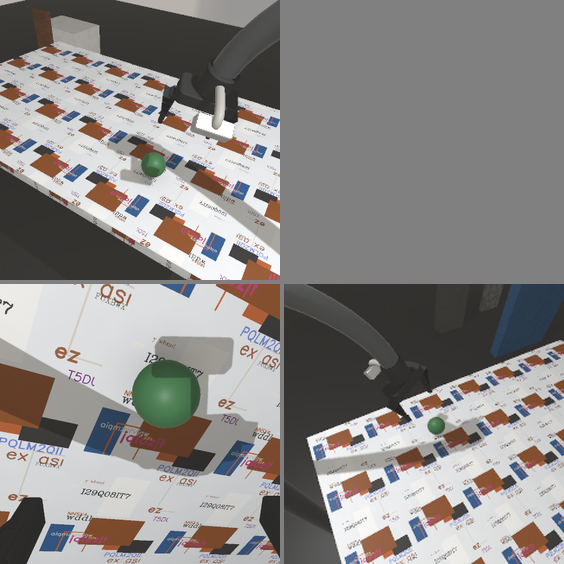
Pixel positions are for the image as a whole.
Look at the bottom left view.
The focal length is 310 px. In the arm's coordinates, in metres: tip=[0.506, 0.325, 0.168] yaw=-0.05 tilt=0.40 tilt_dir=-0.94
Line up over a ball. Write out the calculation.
Ball: pixel (166, 394)
Where the gripper would land: (97, 355)
Gap right in the picture ~ 0.043 m
Gap up in the picture ~ -0.014 m
Picture right, in the arm's axes = (cos(yaw), sin(yaw)) = (cos(-0.05), sin(-0.05)) = (0.999, -0.050)
Picture up, in the arm's axes = (-sin(yaw), cos(yaw)) = (0.050, 0.999)
Move = gap right * picture right + gap up * picture up = 0.043 * (0.999, -0.050) + (-0.014) * (0.050, 0.999) = (0.042, -0.016) m
Goal = tip + move = (0.506, 0.325) + (0.042, -0.016) = (0.548, 0.309) m
Distance to move = sqrt(0.042**2 + (-0.016)**2) = 0.045 m
Lined up before moving (within 0.02 m)? 0.045 >= 0.02, so no
